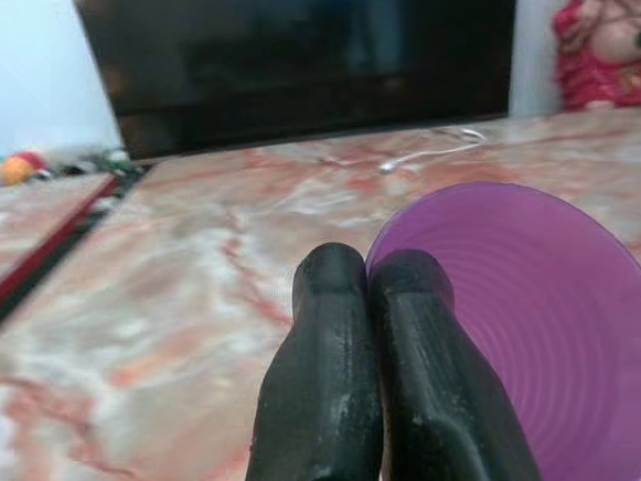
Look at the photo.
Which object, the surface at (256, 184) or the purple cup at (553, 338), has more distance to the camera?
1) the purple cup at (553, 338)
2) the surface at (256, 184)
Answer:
2
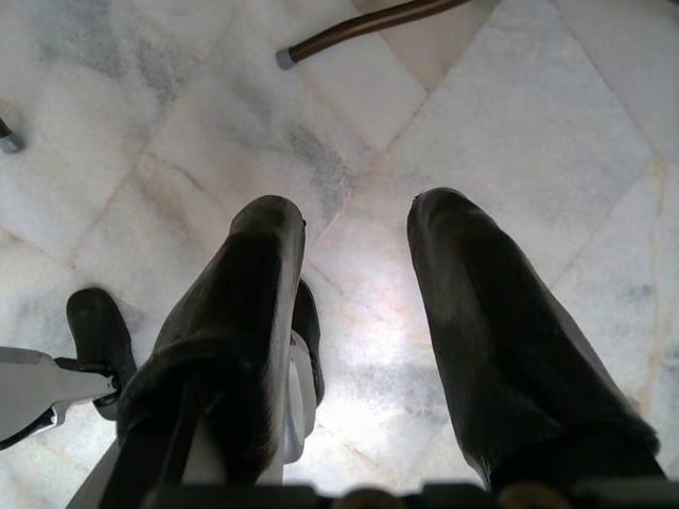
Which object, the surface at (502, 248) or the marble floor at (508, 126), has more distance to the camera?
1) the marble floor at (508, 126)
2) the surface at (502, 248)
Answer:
1
